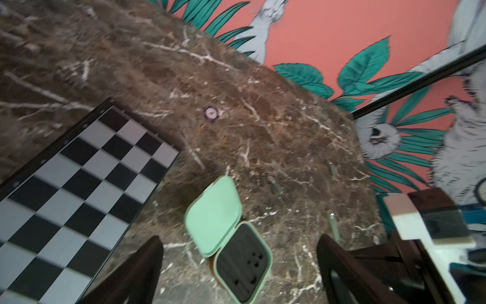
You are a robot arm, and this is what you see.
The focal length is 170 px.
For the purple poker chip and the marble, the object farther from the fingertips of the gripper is the marble.
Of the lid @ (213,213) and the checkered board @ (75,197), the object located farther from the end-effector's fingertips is the checkered board.
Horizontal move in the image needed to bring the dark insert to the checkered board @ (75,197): left.
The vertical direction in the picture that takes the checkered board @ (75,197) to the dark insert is down.
